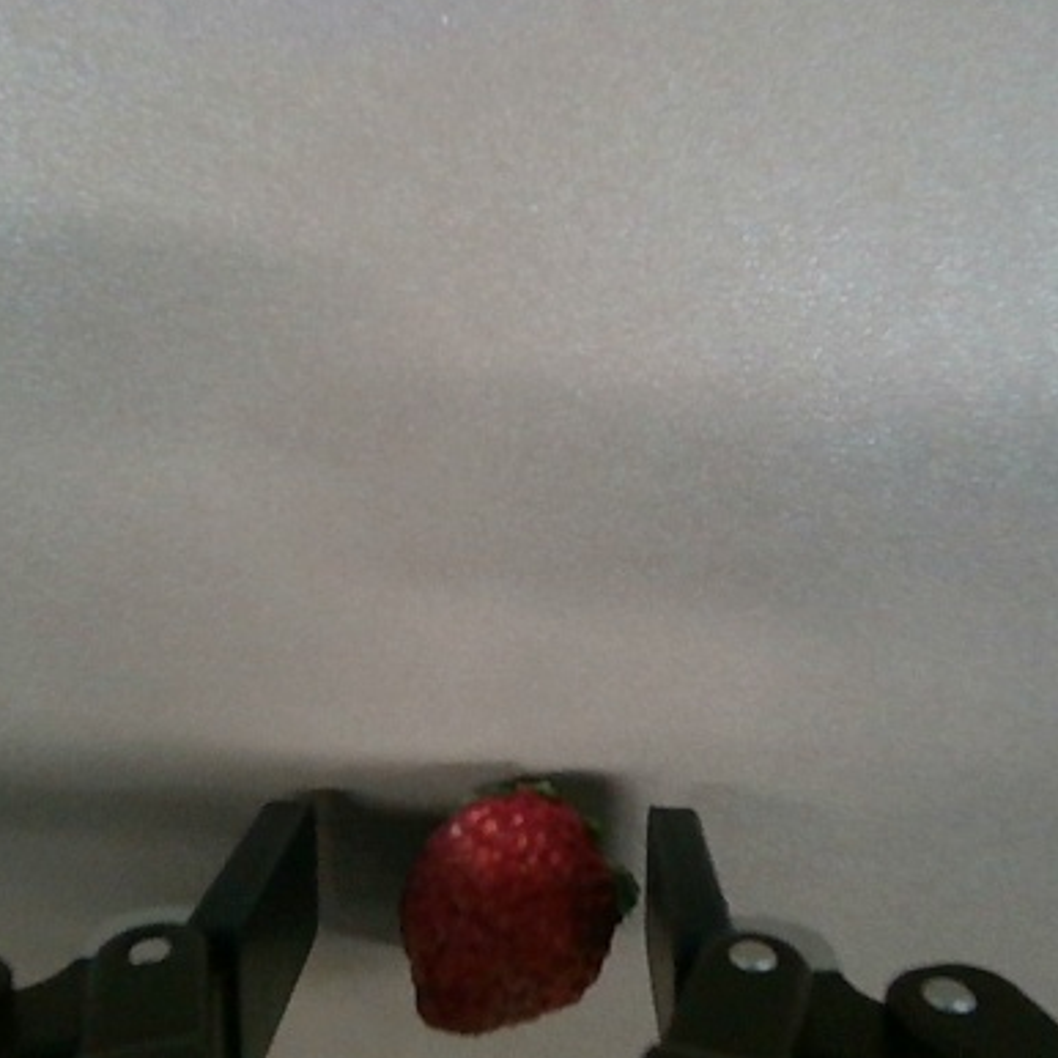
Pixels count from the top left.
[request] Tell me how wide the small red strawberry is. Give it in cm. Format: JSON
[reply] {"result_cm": 3.1}
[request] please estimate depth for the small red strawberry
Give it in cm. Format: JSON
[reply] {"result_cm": 14.3}
